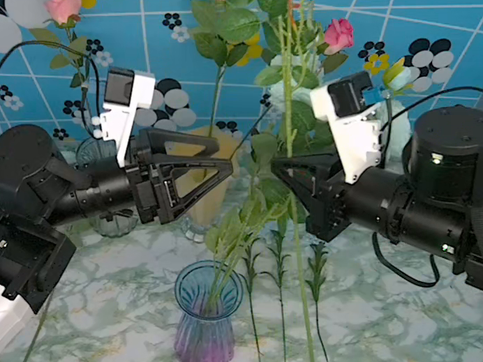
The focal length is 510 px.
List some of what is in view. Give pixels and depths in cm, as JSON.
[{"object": "purple tinted glass vase", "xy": [210, 293], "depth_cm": 78.0}, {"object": "small pink rose stem", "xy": [339, 34], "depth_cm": 78.8}]
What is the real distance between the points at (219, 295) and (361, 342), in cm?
32.0
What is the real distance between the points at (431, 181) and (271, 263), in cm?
65.2
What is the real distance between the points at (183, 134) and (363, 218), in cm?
21.5
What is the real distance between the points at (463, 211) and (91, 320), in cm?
71.8
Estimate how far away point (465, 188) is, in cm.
38.3
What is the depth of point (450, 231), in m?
0.41
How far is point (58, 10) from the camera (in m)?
0.88
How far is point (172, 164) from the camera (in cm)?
48.2
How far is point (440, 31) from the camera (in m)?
1.03
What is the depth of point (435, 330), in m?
0.94
